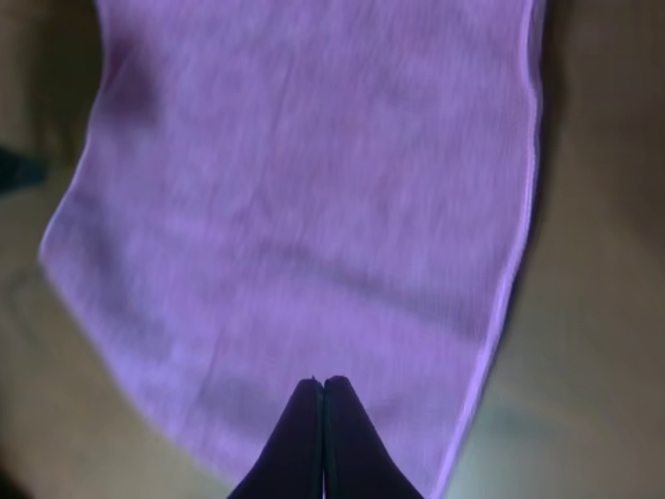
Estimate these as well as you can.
Looking at the spot at (662,97) and the spot at (351,144), the one further back is the spot at (351,144).
From the camera's viewpoint, the farther of the spot at (140,83) and the spot at (654,440) is the spot at (140,83).
The camera's distance to the spot at (227,433) comes out to 26.7 cm.
A string stretched from the spot at (654,440) to the spot at (662,97) would measure 13.4 cm.
The real-world distance between the spot at (227,433) and the spot at (297,197) is approximately 14.7 cm.
The camera's distance to the spot at (297,197) comes out to 24.4 cm.
